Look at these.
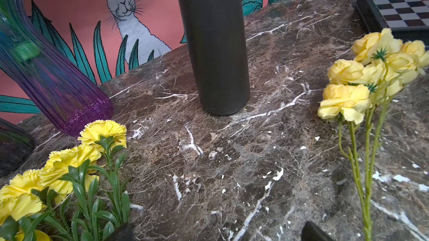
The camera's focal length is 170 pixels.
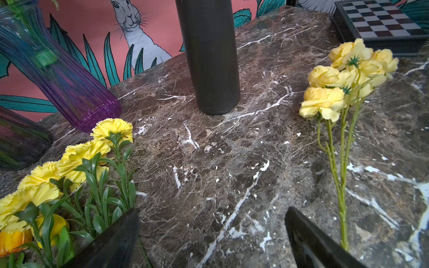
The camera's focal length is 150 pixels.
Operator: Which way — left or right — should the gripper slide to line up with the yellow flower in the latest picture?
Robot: left
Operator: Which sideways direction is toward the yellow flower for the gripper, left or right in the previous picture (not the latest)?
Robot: left
